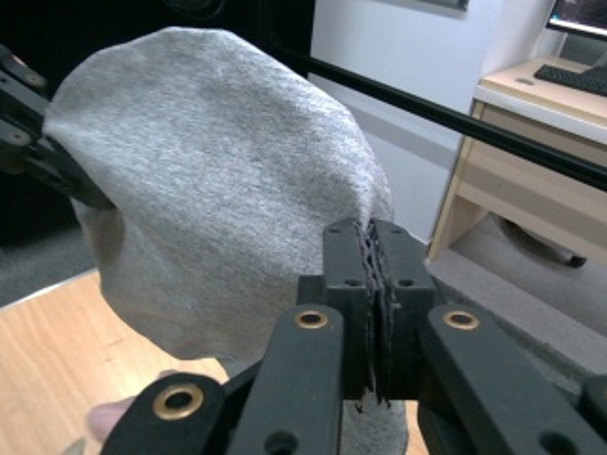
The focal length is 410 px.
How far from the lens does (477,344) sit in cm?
6.2

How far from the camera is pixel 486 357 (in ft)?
0.193

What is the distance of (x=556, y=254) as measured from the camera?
1.711m

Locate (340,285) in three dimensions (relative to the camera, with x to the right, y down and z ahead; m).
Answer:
(0.007, 0.011, 0.080)

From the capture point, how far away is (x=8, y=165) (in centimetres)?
19.4

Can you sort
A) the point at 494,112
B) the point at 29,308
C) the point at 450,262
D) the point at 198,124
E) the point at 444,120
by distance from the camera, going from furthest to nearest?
the point at 450,262 > the point at 494,112 > the point at 444,120 > the point at 29,308 > the point at 198,124

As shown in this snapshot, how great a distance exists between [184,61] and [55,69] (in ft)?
4.581

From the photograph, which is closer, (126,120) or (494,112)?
(126,120)

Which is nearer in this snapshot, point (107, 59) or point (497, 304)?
point (107, 59)

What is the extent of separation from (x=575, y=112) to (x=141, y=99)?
1.228 meters

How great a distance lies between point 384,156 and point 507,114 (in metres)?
0.513

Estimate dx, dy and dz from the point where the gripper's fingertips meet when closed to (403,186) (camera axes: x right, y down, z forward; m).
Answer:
(0.376, -0.166, 1.485)

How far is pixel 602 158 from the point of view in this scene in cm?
105.6

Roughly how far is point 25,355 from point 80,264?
107.5 centimetres

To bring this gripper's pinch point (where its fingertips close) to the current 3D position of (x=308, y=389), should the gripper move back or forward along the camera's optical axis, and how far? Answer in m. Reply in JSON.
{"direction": "back", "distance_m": 0.057}

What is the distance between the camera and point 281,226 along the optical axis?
14.2cm

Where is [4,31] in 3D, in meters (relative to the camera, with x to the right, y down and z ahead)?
(-0.807, -0.533, 1.159)

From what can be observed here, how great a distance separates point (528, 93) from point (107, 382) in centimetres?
121.5

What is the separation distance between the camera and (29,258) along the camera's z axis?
1.498 metres

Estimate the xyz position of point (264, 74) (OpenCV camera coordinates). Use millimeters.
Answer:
(-13, -54, 146)

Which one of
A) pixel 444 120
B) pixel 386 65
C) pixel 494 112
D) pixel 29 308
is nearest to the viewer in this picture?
pixel 29 308

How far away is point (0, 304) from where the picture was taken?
1334mm

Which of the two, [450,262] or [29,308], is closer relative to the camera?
[29,308]

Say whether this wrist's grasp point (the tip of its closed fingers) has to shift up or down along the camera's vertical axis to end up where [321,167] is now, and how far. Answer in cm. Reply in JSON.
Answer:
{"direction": "up", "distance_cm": 2.6}

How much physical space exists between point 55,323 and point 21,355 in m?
0.054

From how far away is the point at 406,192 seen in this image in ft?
5.226

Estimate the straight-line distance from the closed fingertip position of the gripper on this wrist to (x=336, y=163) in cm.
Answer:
3.3
